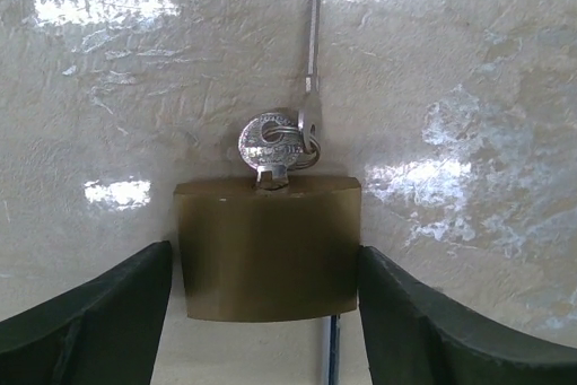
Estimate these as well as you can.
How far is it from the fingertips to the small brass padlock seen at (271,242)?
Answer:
1.9 centimeters.
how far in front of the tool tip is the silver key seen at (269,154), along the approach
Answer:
1.2 centimeters.
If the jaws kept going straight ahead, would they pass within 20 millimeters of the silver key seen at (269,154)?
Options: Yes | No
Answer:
No
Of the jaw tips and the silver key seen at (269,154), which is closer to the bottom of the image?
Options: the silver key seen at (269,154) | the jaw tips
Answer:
the jaw tips
